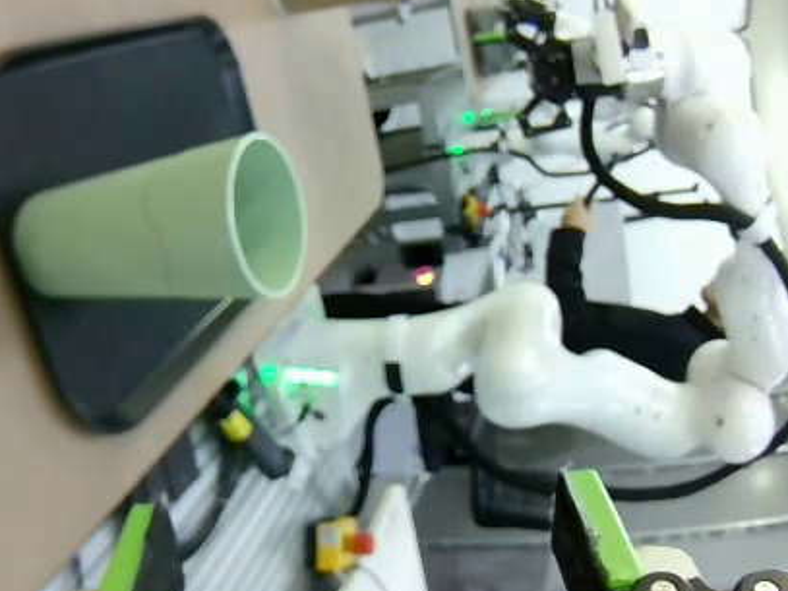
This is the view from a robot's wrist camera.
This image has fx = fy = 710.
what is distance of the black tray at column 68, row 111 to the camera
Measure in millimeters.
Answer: Approx. 453 mm.
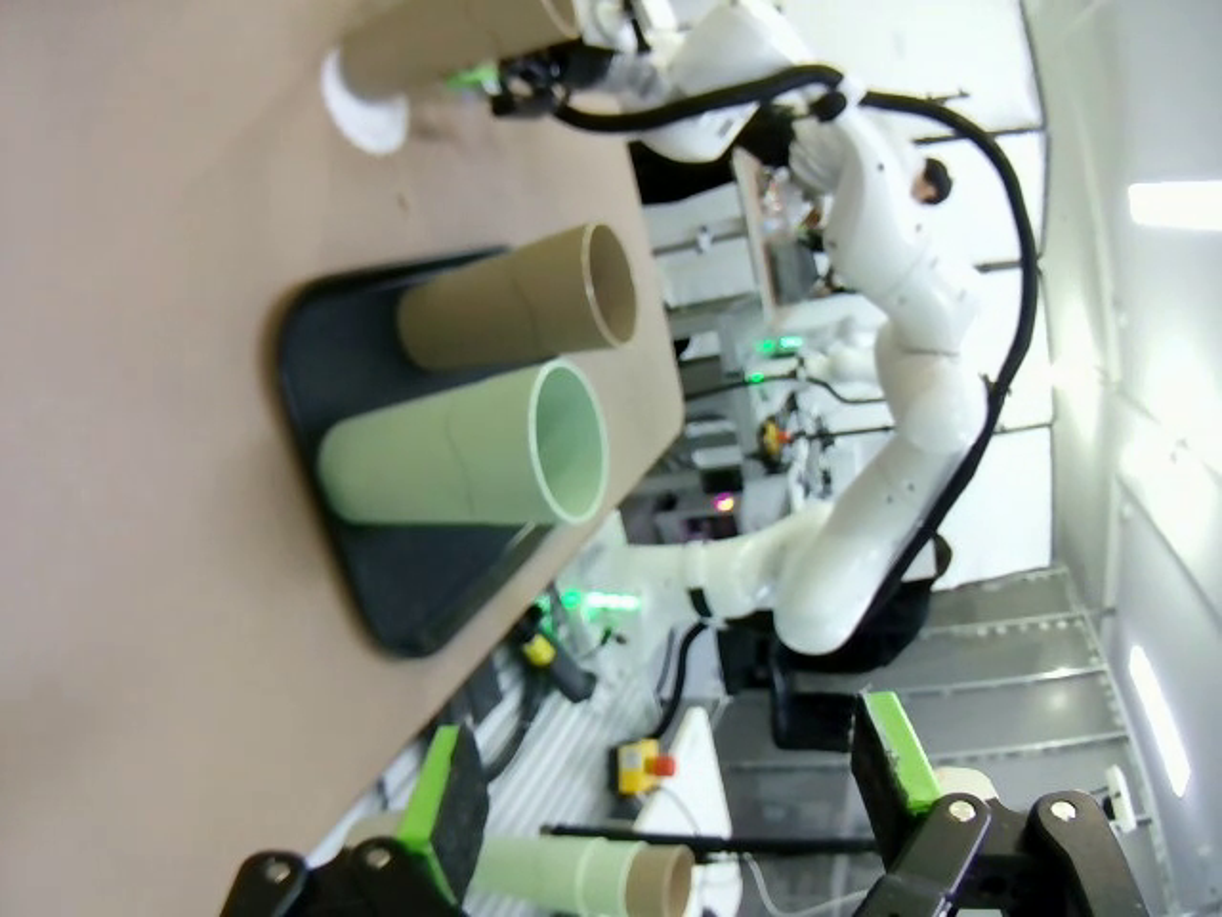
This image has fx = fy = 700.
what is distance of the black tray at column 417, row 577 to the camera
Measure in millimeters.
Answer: Approx. 475 mm.
